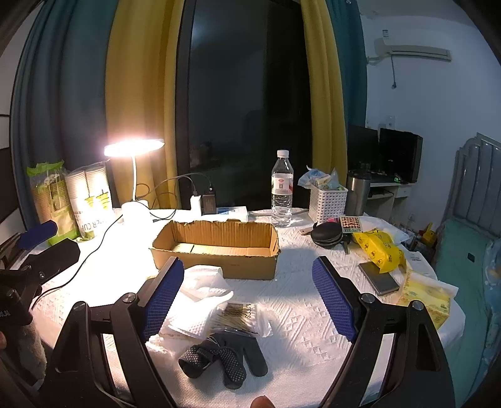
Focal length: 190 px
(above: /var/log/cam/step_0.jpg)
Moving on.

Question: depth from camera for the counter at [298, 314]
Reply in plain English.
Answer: That's 0.283 m.

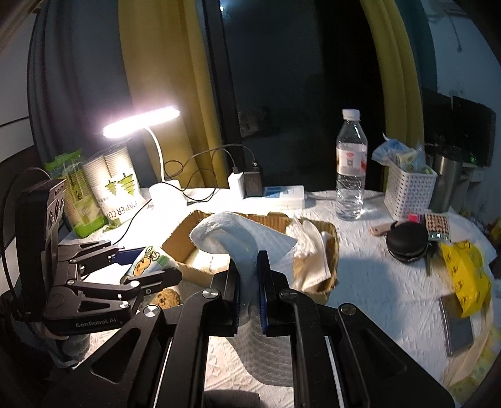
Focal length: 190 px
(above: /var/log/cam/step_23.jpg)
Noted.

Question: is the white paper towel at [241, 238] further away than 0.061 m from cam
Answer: Yes

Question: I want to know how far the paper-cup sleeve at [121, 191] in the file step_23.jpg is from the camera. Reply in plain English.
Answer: That's 0.451 m.

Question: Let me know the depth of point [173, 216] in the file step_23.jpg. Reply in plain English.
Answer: Estimated at 0.483 m.

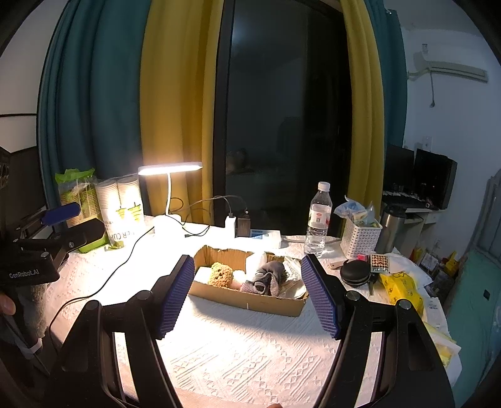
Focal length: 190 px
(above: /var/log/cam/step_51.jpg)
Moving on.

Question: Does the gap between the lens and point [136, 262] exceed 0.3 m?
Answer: Yes

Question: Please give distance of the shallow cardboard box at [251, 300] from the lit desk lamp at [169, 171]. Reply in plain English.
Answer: About 0.340 m, straight-line.

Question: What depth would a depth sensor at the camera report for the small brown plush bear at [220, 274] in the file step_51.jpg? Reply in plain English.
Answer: The camera is 0.391 m from the small brown plush bear at [220, 274] in the file step_51.jpg.

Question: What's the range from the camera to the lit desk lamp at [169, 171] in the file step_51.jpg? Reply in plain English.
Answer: The camera is 0.430 m from the lit desk lamp at [169, 171] in the file step_51.jpg.

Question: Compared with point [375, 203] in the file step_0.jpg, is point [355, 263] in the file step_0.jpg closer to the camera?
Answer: Yes

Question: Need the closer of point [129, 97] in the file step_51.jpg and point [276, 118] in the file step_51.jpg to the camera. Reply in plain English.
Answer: point [129, 97] in the file step_51.jpg

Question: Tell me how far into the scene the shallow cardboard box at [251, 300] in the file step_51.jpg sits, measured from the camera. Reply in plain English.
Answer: 0.346 m or so.

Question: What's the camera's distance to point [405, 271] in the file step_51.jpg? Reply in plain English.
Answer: About 0.377 m.

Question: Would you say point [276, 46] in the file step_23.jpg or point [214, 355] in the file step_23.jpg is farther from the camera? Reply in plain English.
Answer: That's point [276, 46] in the file step_23.jpg.

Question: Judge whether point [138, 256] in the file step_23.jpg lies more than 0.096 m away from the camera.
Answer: Yes

